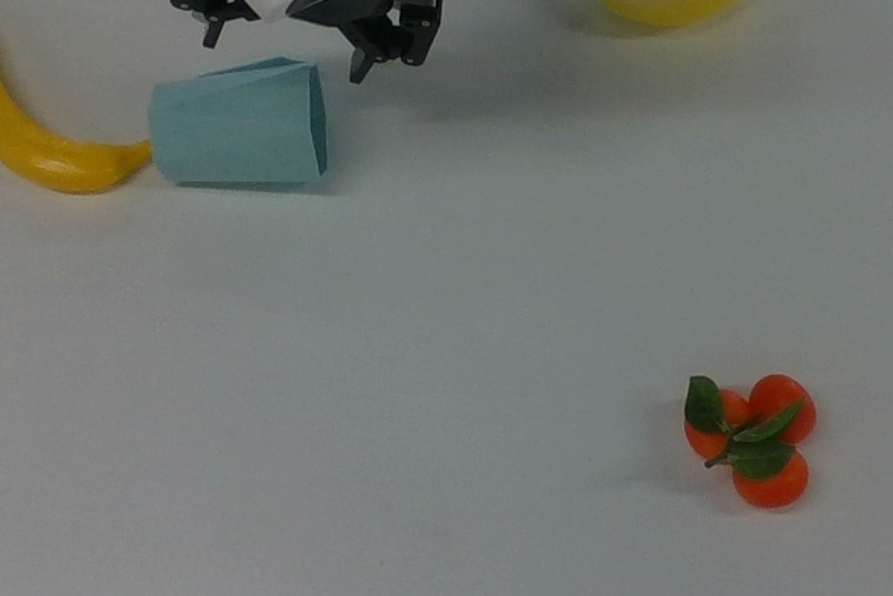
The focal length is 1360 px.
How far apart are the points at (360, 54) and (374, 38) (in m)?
0.044
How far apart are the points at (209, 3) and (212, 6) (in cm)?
0.4
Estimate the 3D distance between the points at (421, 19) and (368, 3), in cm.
5.7
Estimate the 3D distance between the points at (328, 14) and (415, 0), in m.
0.066
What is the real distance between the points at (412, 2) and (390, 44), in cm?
5.0
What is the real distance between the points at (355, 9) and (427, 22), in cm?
6.0
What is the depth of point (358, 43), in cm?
79.9
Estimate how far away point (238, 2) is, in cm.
77.8
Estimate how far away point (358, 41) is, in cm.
79.9
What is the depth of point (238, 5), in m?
0.777
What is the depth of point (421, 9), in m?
0.780
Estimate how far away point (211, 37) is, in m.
0.821
